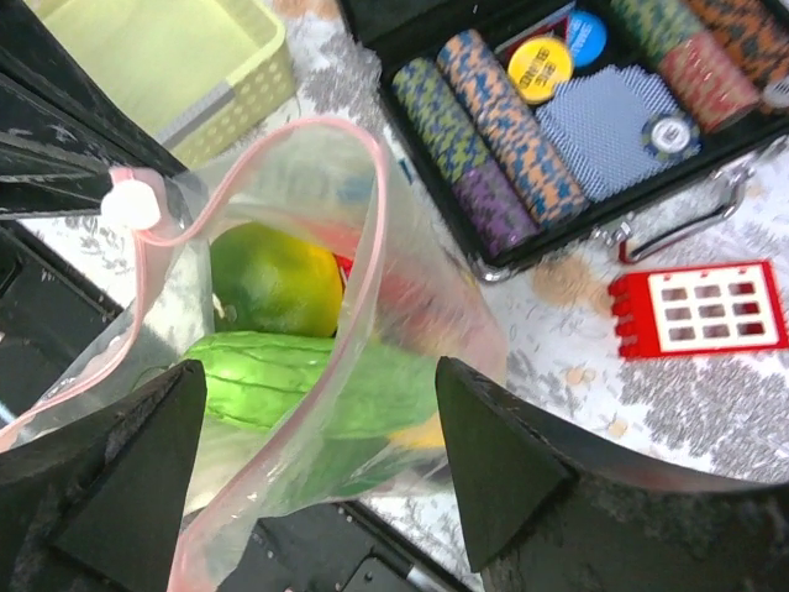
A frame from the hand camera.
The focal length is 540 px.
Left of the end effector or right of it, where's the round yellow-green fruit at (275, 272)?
left

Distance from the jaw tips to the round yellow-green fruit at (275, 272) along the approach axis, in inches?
3.3 in

